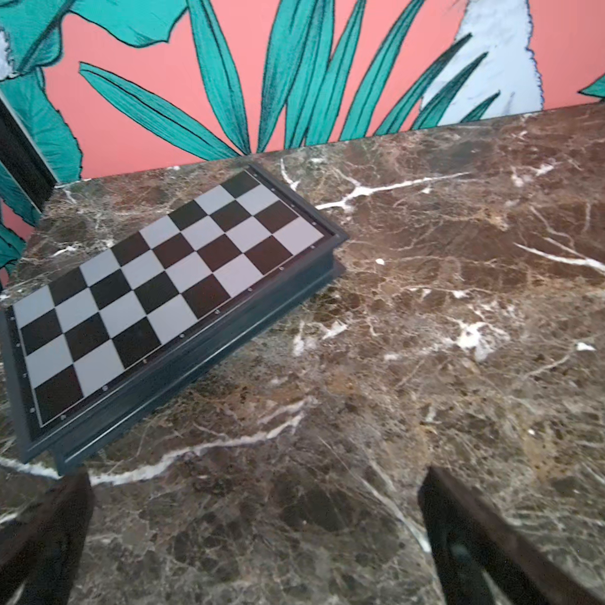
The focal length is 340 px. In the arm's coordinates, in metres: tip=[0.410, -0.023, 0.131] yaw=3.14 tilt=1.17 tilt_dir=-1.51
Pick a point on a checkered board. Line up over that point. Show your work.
Checkered board: pixel (166, 294)
Spot straight below the gripper: (288, 538)
Offset right in the image ≈ -0.078 m
Offset up in the image ≈ 0.141 m
Image right, in the arm's axes = (cos(yaw), sin(yaw)) = (cos(3.14), sin(3.14)) = (-1.000, 0.002)
Image up, in the arm's axes = (-sin(yaw), cos(yaw)) = (-0.002, -1.000)
Move = offset right × image right + offset up × image up = -0.078 × (-1.000, 0.002) + 0.141 × (-0.002, -1.000) = (0.078, -0.141) m
Target = tip + move = (0.410, -0.023) + (0.078, -0.141) = (0.488, -0.164) m
Distance to move = √(0.078² + (-0.141)²) = 0.161 m
Lined up before moving (within 0.02 m)? 0.161 ≥ 0.02, so no
